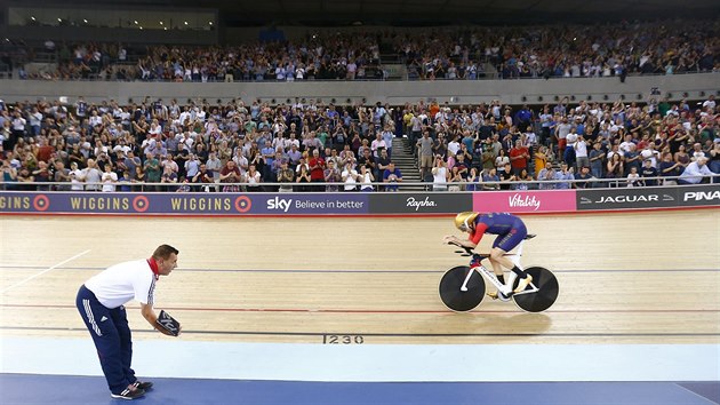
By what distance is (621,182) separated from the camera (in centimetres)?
1634

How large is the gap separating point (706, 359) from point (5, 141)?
61.7 feet

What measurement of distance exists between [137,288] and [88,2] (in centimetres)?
2550

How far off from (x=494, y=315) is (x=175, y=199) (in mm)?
10994

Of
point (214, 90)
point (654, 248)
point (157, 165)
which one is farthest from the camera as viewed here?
point (214, 90)

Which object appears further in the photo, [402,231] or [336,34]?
[336,34]

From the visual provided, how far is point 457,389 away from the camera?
495cm

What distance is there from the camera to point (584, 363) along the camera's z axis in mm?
5562

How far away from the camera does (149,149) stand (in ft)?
55.0

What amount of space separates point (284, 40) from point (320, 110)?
935cm

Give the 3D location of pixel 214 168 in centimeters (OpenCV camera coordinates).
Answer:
(-393, -91, 1623)

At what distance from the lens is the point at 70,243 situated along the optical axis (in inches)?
468

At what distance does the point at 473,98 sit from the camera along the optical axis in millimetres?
23422

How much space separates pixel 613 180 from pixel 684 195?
87.5 inches

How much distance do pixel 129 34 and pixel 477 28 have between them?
15.6 m

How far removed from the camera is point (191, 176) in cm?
1633

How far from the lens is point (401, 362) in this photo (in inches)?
220

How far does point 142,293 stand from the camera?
448cm

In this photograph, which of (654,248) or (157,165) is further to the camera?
(157,165)

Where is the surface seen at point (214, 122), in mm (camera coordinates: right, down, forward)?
(-4321, -2355, 17859)

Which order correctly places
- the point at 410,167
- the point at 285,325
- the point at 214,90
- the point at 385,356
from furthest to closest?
the point at 214,90
the point at 410,167
the point at 285,325
the point at 385,356

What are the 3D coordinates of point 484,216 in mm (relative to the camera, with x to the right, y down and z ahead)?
(1409, 162, 6844)

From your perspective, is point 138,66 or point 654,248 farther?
point 138,66
